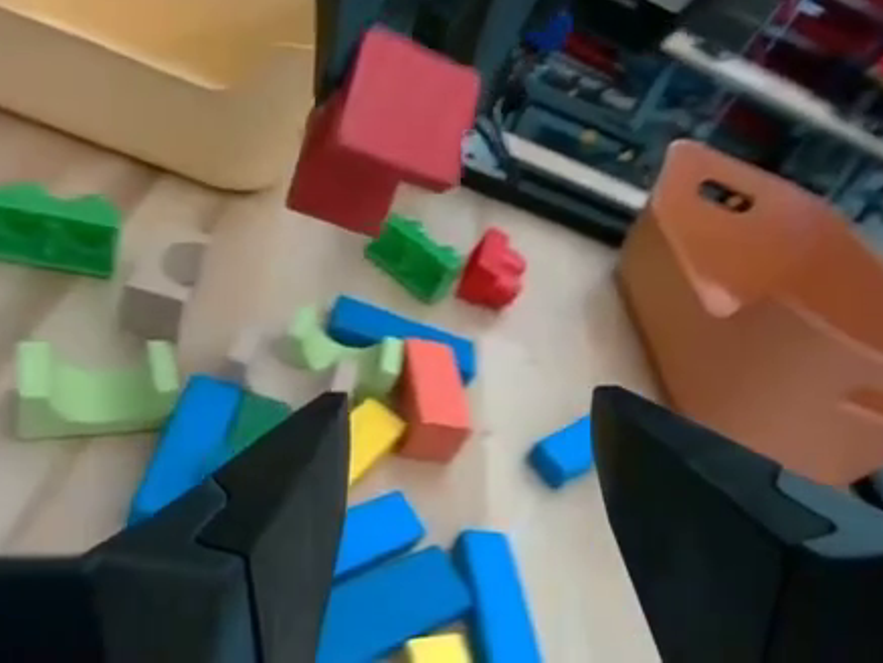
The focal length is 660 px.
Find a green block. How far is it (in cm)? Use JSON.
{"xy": [47, 231], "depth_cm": 32.7}
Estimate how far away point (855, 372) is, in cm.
36.9
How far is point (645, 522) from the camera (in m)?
0.08
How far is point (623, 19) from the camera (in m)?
0.22
